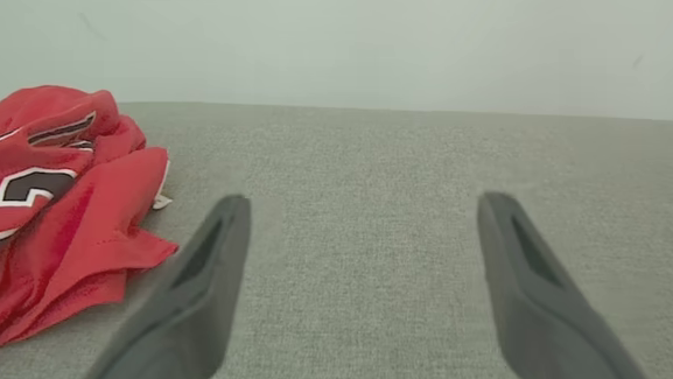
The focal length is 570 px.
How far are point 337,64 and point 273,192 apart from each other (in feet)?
1.059

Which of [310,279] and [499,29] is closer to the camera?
[310,279]

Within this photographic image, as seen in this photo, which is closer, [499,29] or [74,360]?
[74,360]

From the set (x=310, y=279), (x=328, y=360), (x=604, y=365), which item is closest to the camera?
(x=604, y=365)

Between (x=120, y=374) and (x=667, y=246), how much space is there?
293 mm

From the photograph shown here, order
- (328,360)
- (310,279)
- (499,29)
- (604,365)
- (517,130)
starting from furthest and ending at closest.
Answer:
(499,29), (517,130), (310,279), (328,360), (604,365)

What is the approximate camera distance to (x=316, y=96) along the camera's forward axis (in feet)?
2.126

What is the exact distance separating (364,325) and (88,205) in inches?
5.53

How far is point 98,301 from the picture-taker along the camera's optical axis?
0.788ft

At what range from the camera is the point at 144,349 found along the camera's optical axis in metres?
0.076

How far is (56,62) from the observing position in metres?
0.659

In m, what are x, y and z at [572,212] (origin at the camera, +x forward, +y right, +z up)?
(0.314, 0.134, -0.013)

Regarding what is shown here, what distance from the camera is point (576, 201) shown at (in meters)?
0.325

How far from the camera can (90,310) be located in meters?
0.260

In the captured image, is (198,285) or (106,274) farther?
(106,274)

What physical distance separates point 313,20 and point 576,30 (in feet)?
0.919

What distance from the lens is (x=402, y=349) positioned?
23.6 centimetres

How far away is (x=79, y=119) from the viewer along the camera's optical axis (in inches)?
12.05

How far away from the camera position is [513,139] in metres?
0.405

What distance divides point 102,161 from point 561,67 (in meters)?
0.495

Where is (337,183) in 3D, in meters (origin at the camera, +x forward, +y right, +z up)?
(0.347, 0.002, 0.003)

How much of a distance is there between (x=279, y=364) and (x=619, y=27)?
21.07 inches

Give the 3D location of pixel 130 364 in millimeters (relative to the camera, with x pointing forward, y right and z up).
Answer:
(74, -26, -23)
